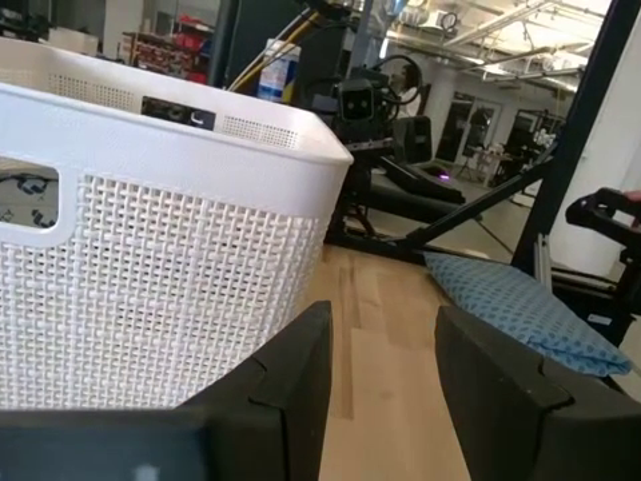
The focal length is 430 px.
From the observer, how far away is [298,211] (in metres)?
0.180

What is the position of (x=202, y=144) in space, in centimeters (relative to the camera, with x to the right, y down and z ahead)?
(-4.4, -3.6, 16.5)

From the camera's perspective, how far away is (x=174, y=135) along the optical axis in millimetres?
163

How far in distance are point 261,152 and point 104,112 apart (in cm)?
5.6

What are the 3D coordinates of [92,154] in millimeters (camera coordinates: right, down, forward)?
(-84, -32, 164)

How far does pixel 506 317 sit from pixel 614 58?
1.518ft

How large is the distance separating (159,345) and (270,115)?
1.149 ft

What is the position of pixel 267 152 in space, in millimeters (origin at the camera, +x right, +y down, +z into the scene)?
(-20, -33, 168)

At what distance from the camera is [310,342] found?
0.264 feet

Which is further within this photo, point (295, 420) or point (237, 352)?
point (237, 352)

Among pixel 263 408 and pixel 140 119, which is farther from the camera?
pixel 140 119

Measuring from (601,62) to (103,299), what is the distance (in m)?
0.803

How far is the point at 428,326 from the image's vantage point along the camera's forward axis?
1.935ft

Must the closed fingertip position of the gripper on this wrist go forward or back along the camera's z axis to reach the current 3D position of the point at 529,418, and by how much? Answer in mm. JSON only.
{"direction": "back", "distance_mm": 49}

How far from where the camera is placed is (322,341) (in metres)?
0.086

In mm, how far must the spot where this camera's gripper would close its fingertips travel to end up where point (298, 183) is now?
83

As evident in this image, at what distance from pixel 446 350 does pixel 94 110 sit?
0.145 meters

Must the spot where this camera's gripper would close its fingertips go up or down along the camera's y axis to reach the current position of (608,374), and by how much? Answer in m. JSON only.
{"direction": "down", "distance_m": 0.174}

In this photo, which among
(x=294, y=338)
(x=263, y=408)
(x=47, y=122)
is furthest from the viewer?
(x=47, y=122)

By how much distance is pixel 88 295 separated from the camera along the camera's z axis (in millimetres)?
192

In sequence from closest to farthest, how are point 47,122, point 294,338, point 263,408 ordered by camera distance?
point 263,408, point 294,338, point 47,122

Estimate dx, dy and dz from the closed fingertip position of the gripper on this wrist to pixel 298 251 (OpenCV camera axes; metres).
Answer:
(-0.026, -0.015, 0.081)

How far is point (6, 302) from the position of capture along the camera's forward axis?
0.623 feet

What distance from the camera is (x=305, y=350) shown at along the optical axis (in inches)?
3.03

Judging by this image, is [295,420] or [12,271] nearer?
[295,420]

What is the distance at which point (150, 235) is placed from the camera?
180 mm

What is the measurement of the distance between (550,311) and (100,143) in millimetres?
708
